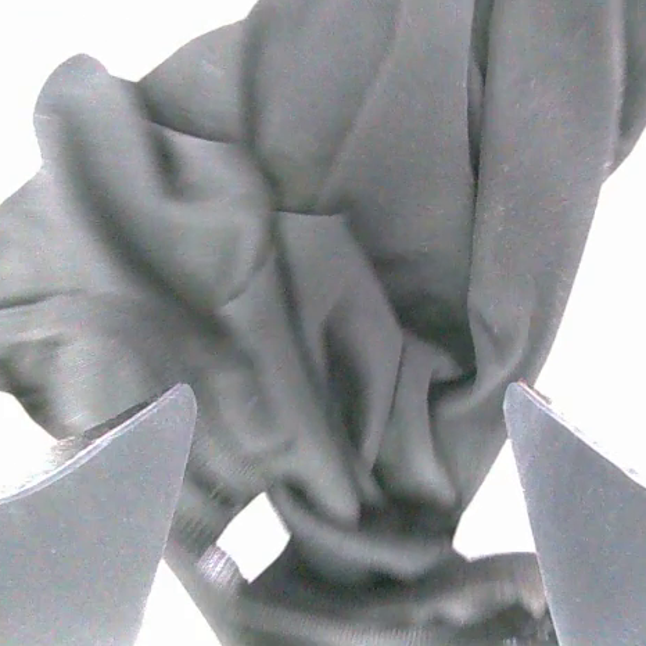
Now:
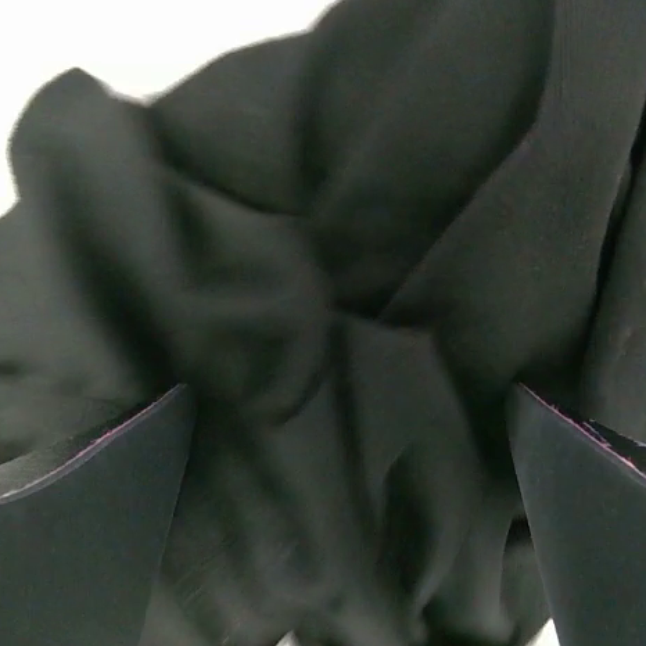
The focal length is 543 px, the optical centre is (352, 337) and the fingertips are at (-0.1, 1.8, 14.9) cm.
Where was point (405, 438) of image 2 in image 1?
[332, 299]
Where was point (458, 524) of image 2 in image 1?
[386, 377]
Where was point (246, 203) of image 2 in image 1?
[206, 138]
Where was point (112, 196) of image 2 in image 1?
[109, 140]
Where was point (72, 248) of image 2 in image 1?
[81, 184]
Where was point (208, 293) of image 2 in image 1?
[182, 209]
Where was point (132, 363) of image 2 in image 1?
[128, 274]
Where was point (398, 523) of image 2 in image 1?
[338, 381]
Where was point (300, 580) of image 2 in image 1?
[262, 429]
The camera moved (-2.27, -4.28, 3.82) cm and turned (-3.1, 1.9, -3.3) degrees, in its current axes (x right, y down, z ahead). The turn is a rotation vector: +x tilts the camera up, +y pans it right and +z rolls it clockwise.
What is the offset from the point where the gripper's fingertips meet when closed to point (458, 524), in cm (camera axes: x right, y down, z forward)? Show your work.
In image 1: (386, 377)
Lens distortion: small
Corrected for the turn = (386, 377) rotated by (3.1, -1.9, 3.3) degrees = (366, 349)
Disparity in y = 349 - 524 = -175 px
Pixels from centre = 349 - 337 = 12 px
Depth = (focal length * move down - pixels from centre * move ahead) / disparity = (543 * (-4.28) - 12 * 3.82) / (-175) = (-2324.04 - 45.84) / (-175) = -2369.88 / (-175) = 13.5 cm
Right of the camera = (x - centre x) * depth / focal length = (458 - 352) * 13.5 / 543 = 2.6 cm
Down from the camera = (y - centre y) * depth / focal length = (524 - 337) * 13.5 / 543 = 4.6 cm
Offset = (right, down, depth) - fingertips = (2.6, 4.6, 13.5) - (-0.1, 1.8, 14.9) = (2.7, 2.8, -1.4) cm
Would closing now pinch that exact spot? maybe
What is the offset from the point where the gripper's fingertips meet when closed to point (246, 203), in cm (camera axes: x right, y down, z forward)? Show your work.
In image 1: (206, 138)
Lens distortion: small
Corrected for the turn = (206, 138) rotated by (3.1, -1.9, 3.3) degrees = (196, 93)
Disparity in y = 93 - 203 = -110 px
Pixels from centre = 93 - 337 = -244 px
Depth = (focal length * move down - pixels from centre * move ahead) / disparity = (543 * (-4.28) - (-244) * 3.82) / (-110) = (-2324.04 - (-932.08)) / (-110) = -1391.96 / (-110) = 12.7 cm
Right of the camera = (x - centre x) * depth / focal length = (246 - 352) * 12.7 / 543 = -2.5 cm
Down from the camera = (y - centre y) * depth / focal length = (203 - 337) * 12.7 / 543 = -3.1 cm
Offset = (right, down, depth) - fingertips = (-2.5, -3.1, 12.7) - (-0.1, 1.8, 14.9) = (-2.4, -4.9, -2.2) cm
Would closing now pinch that exact spot? no
